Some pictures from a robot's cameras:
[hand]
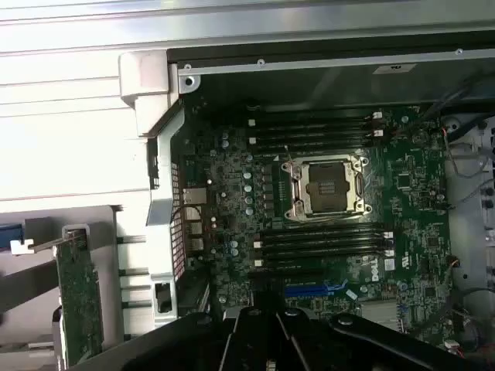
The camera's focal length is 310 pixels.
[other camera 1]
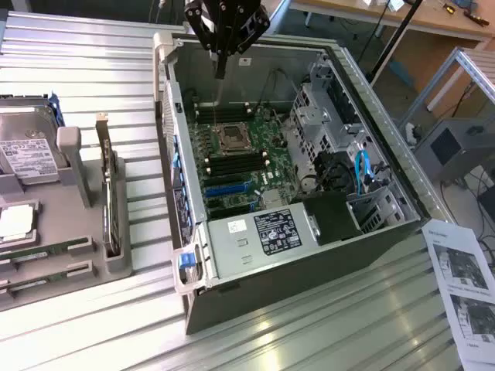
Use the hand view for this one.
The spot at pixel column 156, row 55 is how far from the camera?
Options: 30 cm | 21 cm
21 cm

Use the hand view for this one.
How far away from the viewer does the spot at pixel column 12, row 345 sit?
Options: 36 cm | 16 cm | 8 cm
36 cm

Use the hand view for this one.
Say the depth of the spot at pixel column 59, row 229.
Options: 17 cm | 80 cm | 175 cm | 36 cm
36 cm

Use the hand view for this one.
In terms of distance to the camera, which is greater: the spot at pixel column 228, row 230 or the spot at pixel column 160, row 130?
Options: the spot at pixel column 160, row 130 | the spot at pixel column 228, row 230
the spot at pixel column 228, row 230

